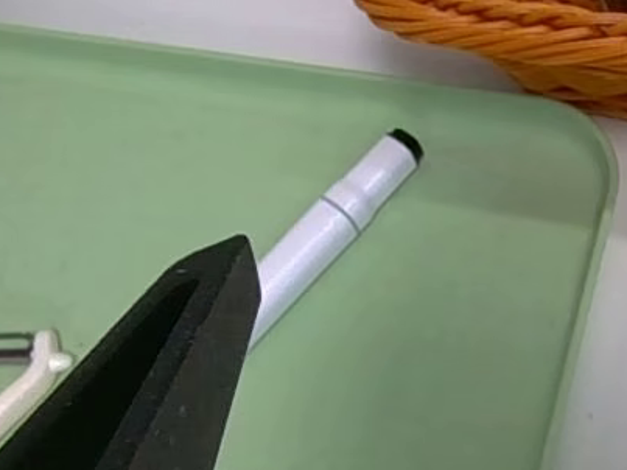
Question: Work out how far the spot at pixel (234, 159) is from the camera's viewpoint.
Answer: The spot at pixel (234, 159) has a depth from the camera of 39.3 cm.

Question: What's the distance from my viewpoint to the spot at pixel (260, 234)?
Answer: Along the camera's viewing axis, the spot at pixel (260, 234) is 37.3 cm out.

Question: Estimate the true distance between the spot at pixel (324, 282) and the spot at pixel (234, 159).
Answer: Measured point to point, the spot at pixel (324, 282) and the spot at pixel (234, 159) are 6.6 cm apart.

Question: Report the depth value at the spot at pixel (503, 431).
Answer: The camera is separated from the spot at pixel (503, 431) by 31.1 cm.

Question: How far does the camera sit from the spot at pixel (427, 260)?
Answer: The camera is separated from the spot at pixel (427, 260) by 34.9 cm.

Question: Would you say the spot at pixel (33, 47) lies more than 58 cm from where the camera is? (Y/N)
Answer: N

